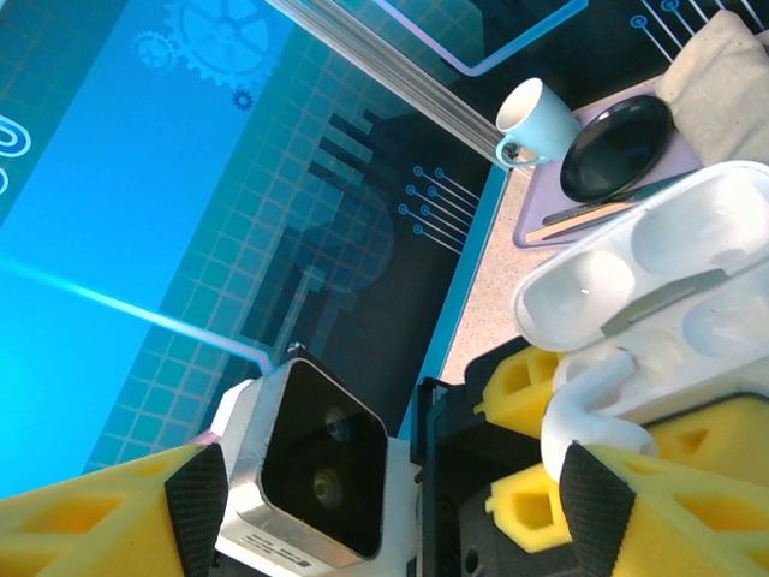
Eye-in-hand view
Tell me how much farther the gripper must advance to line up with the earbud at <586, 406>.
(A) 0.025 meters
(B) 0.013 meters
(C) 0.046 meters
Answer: (B) 0.013 meters
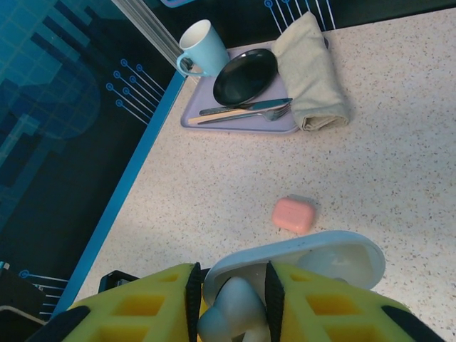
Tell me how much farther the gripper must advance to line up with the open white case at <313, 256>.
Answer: 0.016 meters
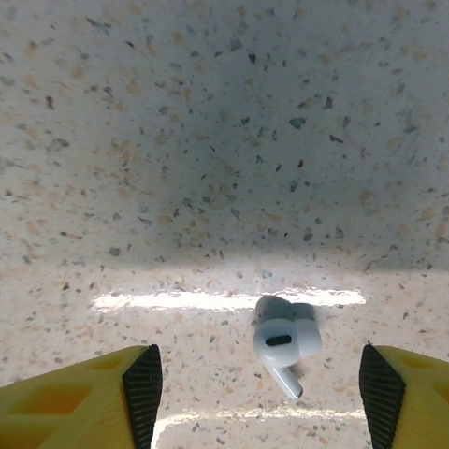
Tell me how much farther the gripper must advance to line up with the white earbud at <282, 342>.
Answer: 0.020 meters
